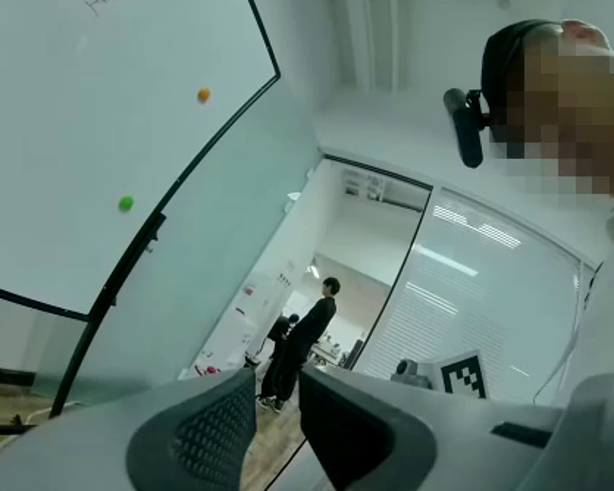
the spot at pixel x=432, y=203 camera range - 139 cm
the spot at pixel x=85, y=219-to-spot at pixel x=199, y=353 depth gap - 114 cm
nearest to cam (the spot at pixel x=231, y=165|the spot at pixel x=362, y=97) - the spot at pixel x=231, y=165
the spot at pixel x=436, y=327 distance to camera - 114 cm
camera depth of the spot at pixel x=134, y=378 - 102 cm
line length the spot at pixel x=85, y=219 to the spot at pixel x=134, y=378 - 134 cm
